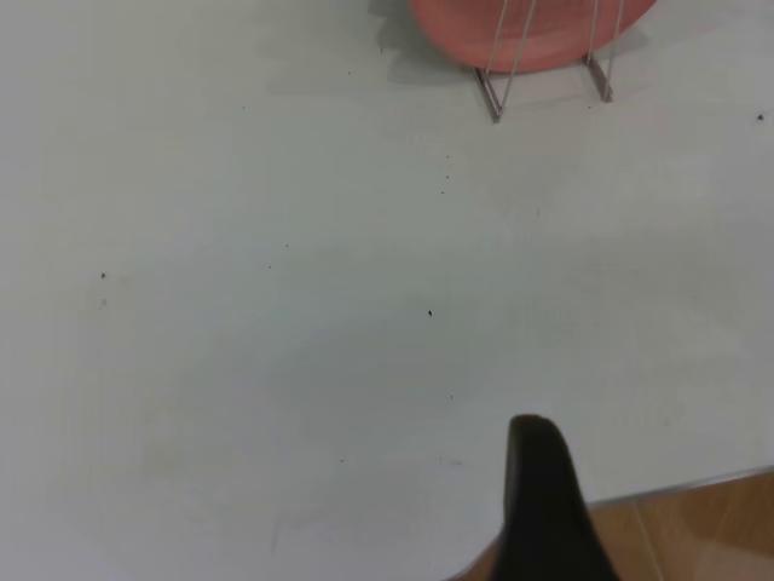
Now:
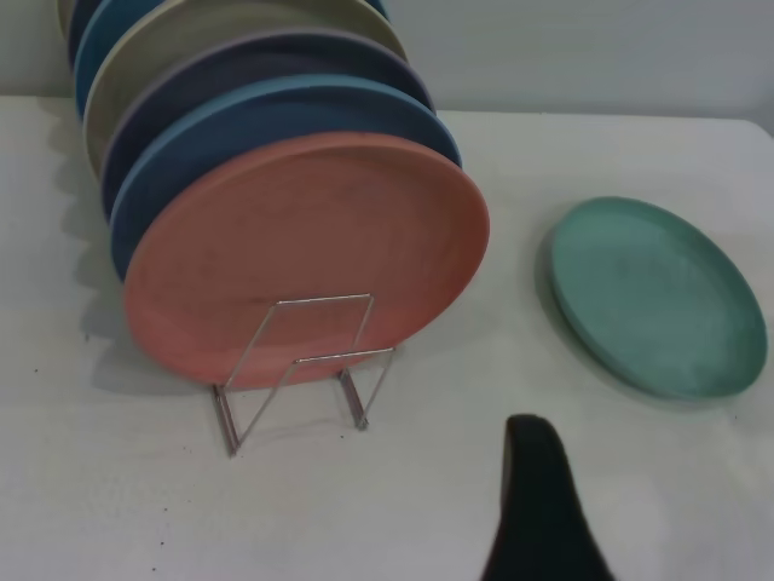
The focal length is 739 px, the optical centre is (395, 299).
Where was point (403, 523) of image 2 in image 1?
[647, 166]
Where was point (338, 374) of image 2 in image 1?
[583, 60]
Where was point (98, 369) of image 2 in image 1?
[392, 69]
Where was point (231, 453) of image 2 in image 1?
[496, 120]
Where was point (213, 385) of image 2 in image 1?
[478, 72]
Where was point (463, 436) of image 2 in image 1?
[706, 102]
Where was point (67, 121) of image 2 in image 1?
out of view
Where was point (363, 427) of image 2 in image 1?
[608, 100]
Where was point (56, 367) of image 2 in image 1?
[362, 69]
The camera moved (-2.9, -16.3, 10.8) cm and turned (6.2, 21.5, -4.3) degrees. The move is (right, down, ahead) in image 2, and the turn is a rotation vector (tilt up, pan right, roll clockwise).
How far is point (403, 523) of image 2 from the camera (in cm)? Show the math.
Match in image 1: (647, 166)
Lens distortion: small
Without the rotation = (647, 166) rotated by (-6.2, -21.5, 4.3) degrees = (365, 261)
Disparity in y = 261 − 523 = -262 px
Pixels from centre = 261 − 299 = -38 px
Depth = (focal length × move down − pixels from centre × move ahead) ÷ disparity = (739 × (-16.3) − (-38) × 10.8) ÷ (-262) = (-12045.7 − (-410.4)) ÷ (-262) = -11635.3 ÷ (-262) = 44.4 cm
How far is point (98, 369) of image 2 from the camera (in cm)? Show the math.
Match in image 1: (392, 69)
Lens distortion: small
Without the rotation = (392, 69) rotated by (-6.2, -21.5, 4.3) degrees = (121, 132)
Disparity in y = 132 − 369 = -237 px
Pixels from centre = 132 − 299 = -167 px
Depth = (focal length × move down − pixels from centre × move ahead) ÷ disparity = (739 × (-16.3) − (-167) × 10.8) ÷ (-237) = (-12045.7 − (-1803.6)) ÷ (-237) = -10242.1 ÷ (-237) = 43.2 cm
